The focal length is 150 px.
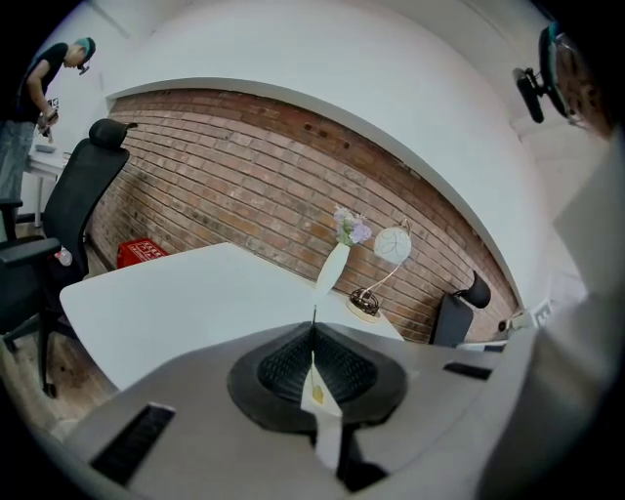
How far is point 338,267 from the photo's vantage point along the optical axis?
55.1 centimetres

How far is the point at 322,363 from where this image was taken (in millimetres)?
92

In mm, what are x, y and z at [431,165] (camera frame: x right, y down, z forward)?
(498, -355, 474)

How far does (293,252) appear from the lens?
641mm

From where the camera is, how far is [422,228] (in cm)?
65.8

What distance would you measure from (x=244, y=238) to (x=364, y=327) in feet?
1.970

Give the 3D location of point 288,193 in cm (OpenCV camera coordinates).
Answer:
(-10.4, -23.8, 60.4)

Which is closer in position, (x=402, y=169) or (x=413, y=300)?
(x=402, y=169)

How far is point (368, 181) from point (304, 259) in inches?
18.08

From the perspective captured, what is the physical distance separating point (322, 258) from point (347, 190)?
1.043 feet

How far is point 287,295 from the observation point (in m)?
0.454

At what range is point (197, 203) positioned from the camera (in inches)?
23.07

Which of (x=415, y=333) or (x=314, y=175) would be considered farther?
(x=415, y=333)

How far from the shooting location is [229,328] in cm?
23.0

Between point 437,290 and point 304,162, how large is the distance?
1.019 m

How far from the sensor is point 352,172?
0.601 metres

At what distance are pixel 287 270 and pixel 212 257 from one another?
1.034ft

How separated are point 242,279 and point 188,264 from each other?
6.21 inches

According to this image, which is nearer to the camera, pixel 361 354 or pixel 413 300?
pixel 361 354

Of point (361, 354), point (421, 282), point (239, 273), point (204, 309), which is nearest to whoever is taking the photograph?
point (361, 354)

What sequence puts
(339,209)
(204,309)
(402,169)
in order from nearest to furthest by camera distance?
1. (204,309)
2. (339,209)
3. (402,169)

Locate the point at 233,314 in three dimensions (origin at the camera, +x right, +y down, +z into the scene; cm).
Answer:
(-16.3, 13.5, 26.8)

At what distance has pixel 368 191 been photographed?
0.619 m
